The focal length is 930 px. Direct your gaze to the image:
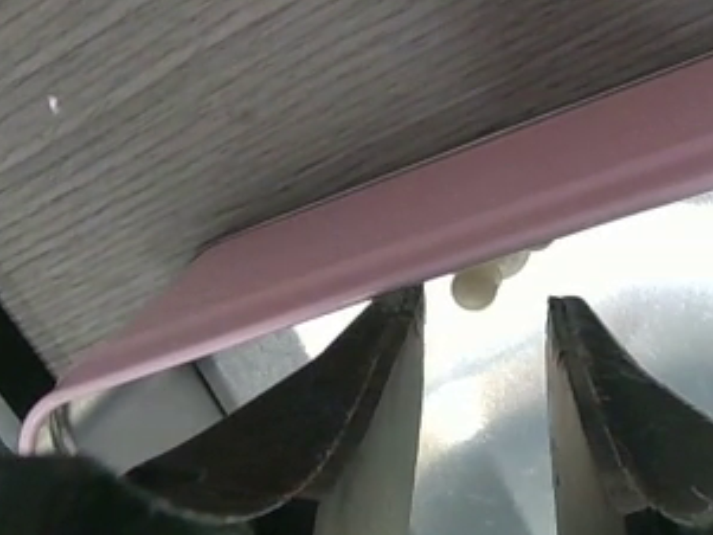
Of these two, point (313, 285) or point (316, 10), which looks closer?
point (313, 285)

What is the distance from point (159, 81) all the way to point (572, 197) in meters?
0.104

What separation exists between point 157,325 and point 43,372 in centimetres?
8.8

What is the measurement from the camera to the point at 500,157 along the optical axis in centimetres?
15.7

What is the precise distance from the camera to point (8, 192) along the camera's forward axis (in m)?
0.219

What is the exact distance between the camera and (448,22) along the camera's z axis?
0.167 m

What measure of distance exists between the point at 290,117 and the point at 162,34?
0.098 feet

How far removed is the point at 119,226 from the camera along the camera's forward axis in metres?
0.213

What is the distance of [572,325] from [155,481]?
0.064 m

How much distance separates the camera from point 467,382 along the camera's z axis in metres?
0.198

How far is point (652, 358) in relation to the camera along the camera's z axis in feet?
0.595

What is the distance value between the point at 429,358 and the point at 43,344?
0.097m

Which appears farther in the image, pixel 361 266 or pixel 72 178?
pixel 72 178

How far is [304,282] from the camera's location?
0.144 meters

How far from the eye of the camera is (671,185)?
0.357ft

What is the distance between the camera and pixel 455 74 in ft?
0.561

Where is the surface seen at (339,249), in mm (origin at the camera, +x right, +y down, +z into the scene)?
(-2, -3, 153)

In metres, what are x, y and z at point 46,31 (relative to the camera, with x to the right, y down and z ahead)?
(-0.062, -0.048, 0.197)

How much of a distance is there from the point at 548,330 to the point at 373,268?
0.027 m

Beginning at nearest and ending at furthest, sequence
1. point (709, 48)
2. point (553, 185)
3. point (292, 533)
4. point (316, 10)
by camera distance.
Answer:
point (292, 533) → point (553, 185) → point (709, 48) → point (316, 10)

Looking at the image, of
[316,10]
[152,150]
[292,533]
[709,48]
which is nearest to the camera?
[292,533]

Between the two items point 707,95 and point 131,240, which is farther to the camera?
point 131,240

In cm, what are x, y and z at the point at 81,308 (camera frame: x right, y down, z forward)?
(-6.2, 0.9, 22.7)
